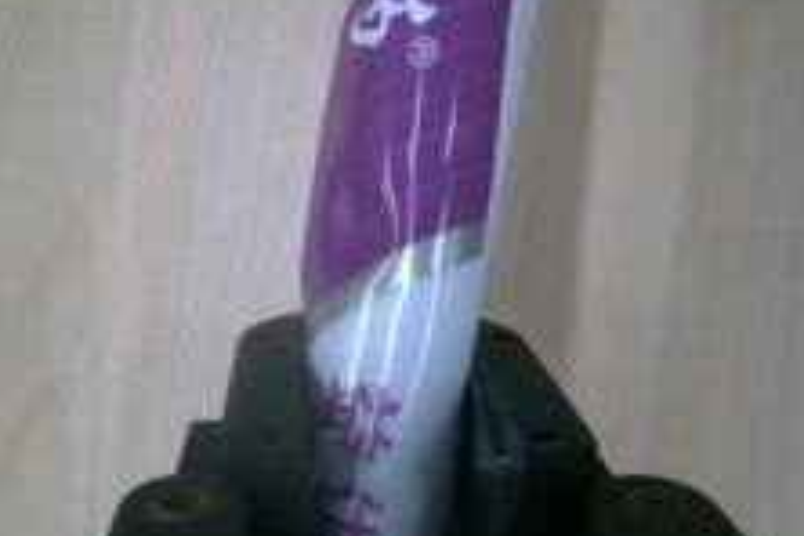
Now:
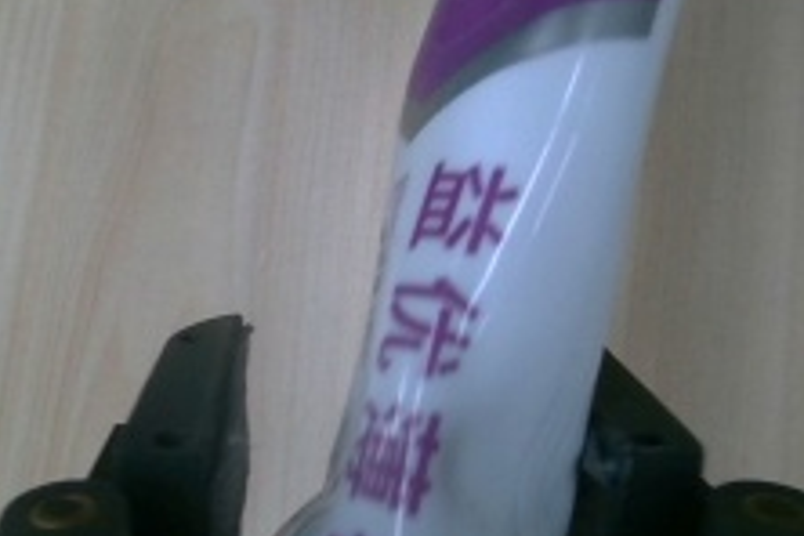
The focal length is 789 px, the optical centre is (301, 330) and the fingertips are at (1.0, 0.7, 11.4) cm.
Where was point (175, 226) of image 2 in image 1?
[56, 129]
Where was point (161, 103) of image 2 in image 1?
out of view
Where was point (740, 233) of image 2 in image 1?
[635, 170]
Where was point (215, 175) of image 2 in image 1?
[101, 75]
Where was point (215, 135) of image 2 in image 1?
[101, 31]
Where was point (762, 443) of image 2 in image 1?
[639, 380]
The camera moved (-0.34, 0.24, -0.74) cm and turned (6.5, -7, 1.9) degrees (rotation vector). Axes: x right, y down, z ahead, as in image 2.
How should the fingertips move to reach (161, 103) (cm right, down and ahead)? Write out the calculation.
Same point in image 1: out of view, so can't triangulate
Depth ~ 20.7 cm
Right of the camera = (x - centre x) * depth / focal length = (161 - 301) * 20.7 / 789 = -3.7 cm
Down from the camera = (y - centre y) * depth / focal length = (103 - 330) * 20.7 / 789 = -6.0 cm
From the fingertips = (right, down, depth) - fingertips = (-3.7, -6.0, 20.7) - (1.0, 0.7, 11.4) = (-4.7, -6.7, 9.3) cm
Between the fingers? no
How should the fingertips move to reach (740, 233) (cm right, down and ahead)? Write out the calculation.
Same point in image 1: (635, 170)
Lens distortion: small
With the camera's turn undone = (635, 170) rotated by (-6.5, 7, -1.9) degrees = (744, 242)
Shift in y = 242 - 233 = 9 px, too small to triangulate
Depth ~ 16.2 cm
Right of the camera = (x - centre x) * depth / focal length = (740 - 301) * 16.2 / 789 = 9.0 cm
Down from the camera = (y - centre y) * depth / focal length = (233 - 330) * 16.2 / 789 = -2.0 cm
From the fingertips = (right, down, depth) - fingertips = (9.0, -2.0, 16.2) - (1.0, 0.7, 11.4) = (8.0, -2.7, 4.8) cm
Between the fingers? no
